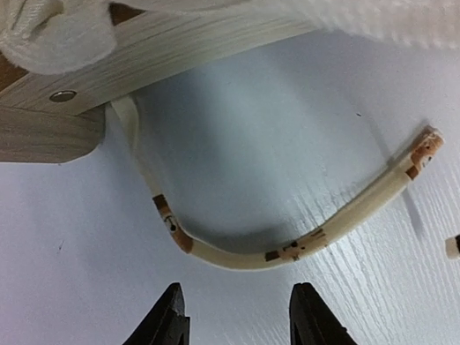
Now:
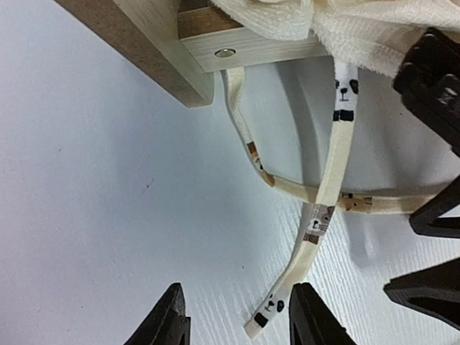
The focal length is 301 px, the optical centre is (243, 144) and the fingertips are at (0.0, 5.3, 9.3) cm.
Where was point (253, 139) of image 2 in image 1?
[160, 187]
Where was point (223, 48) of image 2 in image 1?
[53, 93]
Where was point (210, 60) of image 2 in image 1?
[57, 107]
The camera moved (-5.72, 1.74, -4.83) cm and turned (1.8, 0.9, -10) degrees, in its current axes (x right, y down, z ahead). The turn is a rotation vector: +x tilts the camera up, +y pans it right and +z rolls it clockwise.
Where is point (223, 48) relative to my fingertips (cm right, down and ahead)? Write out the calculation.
Match in image 1: (53, 93)
Lens distortion: too large to triangulate
Estimated depth ≈ 13.3 cm
Right of the camera ≈ -0.9 cm
Down from the camera ≈ -4.4 cm
From the fingertips = (right, down, depth) - fingertips = (-0.9, -4.4, 13.3) - (0.0, 5.3, 9.3) = (-0.9, -9.7, 4.0) cm
Between the fingers? no
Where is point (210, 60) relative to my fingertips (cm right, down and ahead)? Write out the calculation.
Match in image 1: (57, 107)
Lens distortion: too large to triangulate
Estimated depth ≈ 14.3 cm
Right of the camera = (x - centre x) · depth / focal length = (210 - 243) · 14.3 / 301 = -1.6 cm
Down from the camera = (y - centre y) · depth / focal length = (60 - 144) · 14.3 / 301 = -4.0 cm
From the fingertips = (right, down, depth) - fingertips = (-1.6, -4.0, 14.3) - (0.0, 5.3, 9.3) = (-1.6, -9.3, 5.0) cm
Between the fingers? no
